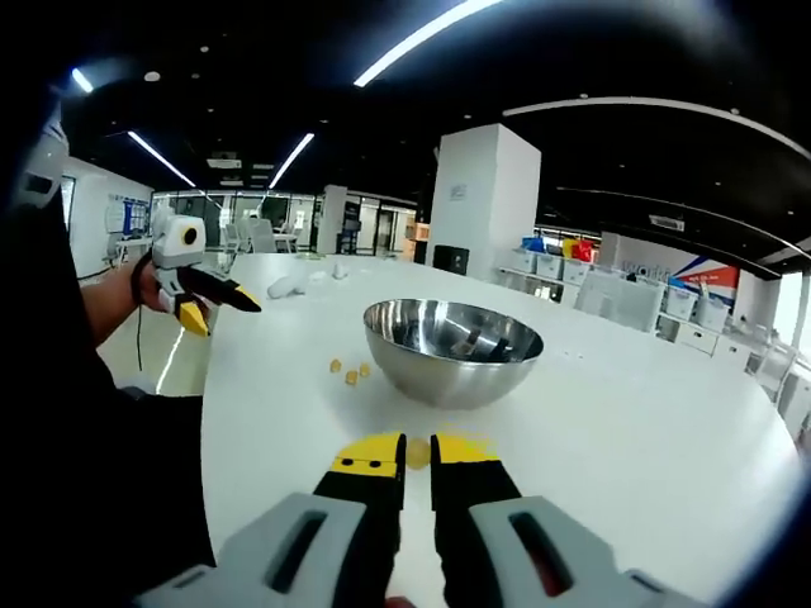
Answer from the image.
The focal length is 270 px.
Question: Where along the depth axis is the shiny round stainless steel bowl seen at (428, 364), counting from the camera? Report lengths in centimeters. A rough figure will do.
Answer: About 21 cm.

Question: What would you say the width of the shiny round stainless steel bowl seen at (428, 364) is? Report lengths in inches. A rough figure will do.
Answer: About 6 in.

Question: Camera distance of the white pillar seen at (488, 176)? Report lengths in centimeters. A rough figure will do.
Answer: About 285 cm.

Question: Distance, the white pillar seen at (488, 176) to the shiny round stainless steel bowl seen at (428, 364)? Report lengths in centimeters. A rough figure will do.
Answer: About 319 cm.

